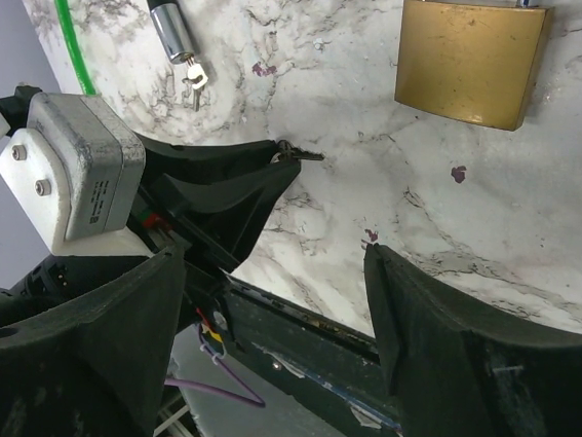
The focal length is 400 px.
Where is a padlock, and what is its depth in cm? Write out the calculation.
Position in the image: (470, 58)
Edges: (401, 28), (545, 42)
Span in pixels = √((545 − 401)² + (42 − 28)²) = 145 px
Real span ≈ 5.6 cm
Depth = focal length × real span / span in pixels = 400 × 5.6 / 145 = 15.4 cm
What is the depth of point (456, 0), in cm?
16.6
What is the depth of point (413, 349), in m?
0.096
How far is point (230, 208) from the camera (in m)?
0.238
